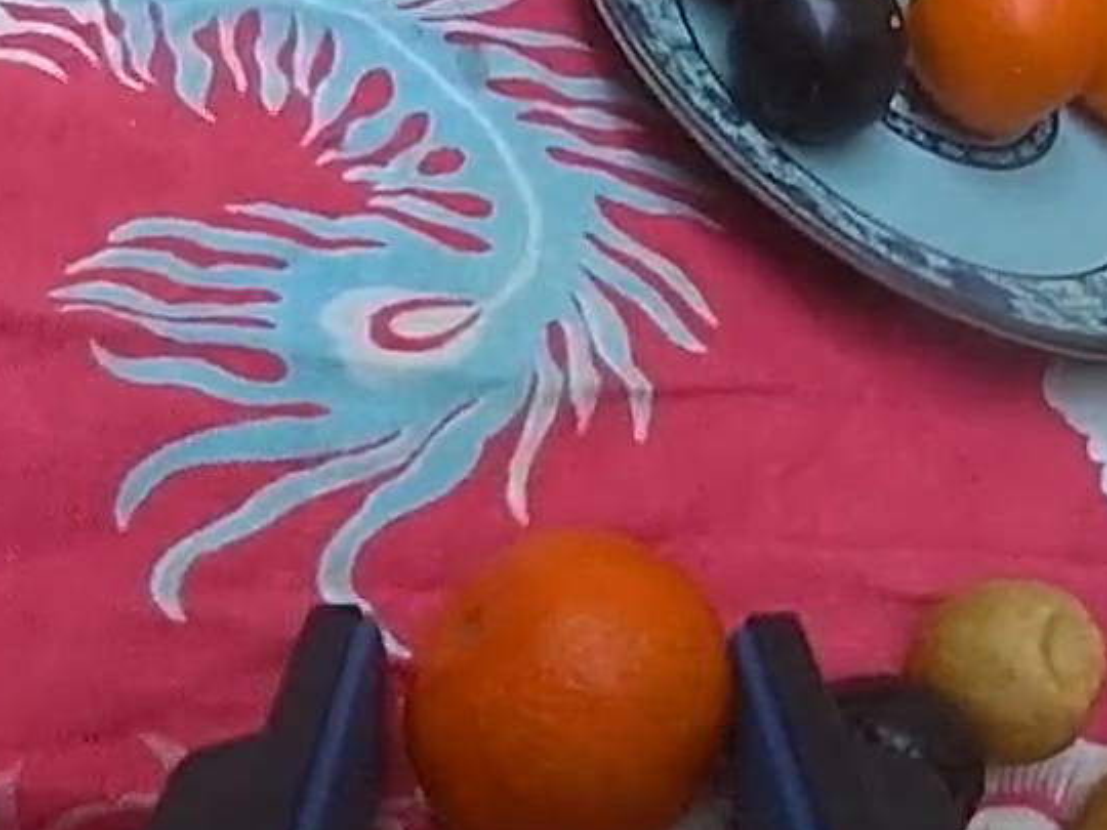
Query: Ranked by vertical place in the image, with rank 1 nearest the top edge, which of the orange at column 566, row 712 or the dark round fruit at column 816, row 46 has the lower-numbered rank? Answer in JSON.
Result: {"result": "the dark round fruit"}
Query: If the image were mistakenly rotated a full 360 degrees, which side of centre would the dark round fruit at column 816, row 46 land on, left or right? Answer in JSON.
Result: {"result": "right"}
Query: Calling sorted(objects, key=lambda o: o.y) on pixel coordinates with y pointing down, which is first, the dark round fruit at column 816, row 46 or the orange at column 566, row 712? Answer in JSON.
Result: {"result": "the dark round fruit"}
Query: For the dark round fruit at column 816, row 46 and the orange at column 566, row 712 to be equally far from the camera by moving only the orange at column 566, row 712, should the orange at column 566, row 712 go toward the camera or away from the camera? Answer in JSON.
Result: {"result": "away from the camera"}
Query: If some code reports x(the dark round fruit at column 816, row 46) < x(the orange at column 566, row 712) for this photo, which way across the image, left or right, does its x-axis run? Answer in JSON.
Result: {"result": "left"}
Query: If you covered the half of the photo that does show the part of the plate at column 1079, row 240, which half would stay visible, left or right? Answer in JSON.
Result: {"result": "left"}
